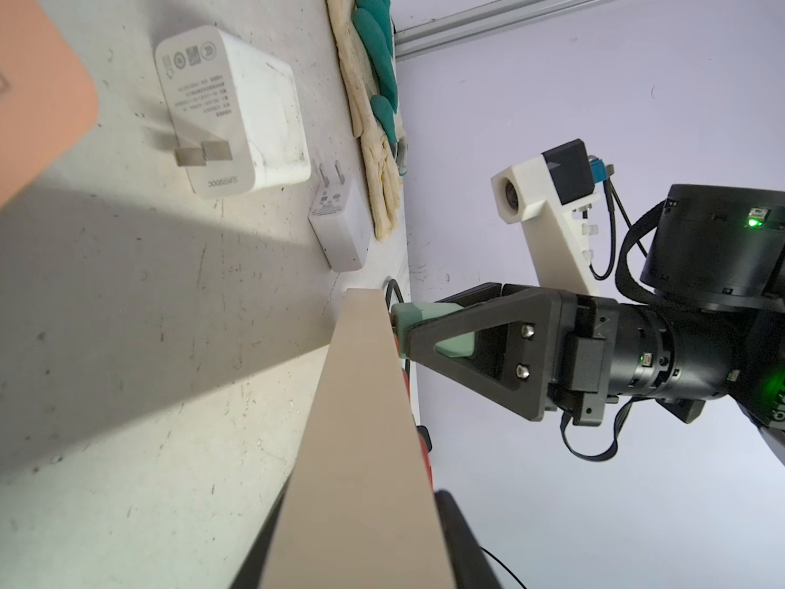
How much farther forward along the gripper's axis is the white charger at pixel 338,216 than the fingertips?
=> 16.6 cm
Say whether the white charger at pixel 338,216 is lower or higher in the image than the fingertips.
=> Higher
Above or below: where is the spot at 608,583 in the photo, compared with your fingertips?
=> Below
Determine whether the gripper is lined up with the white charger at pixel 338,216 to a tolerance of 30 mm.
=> No
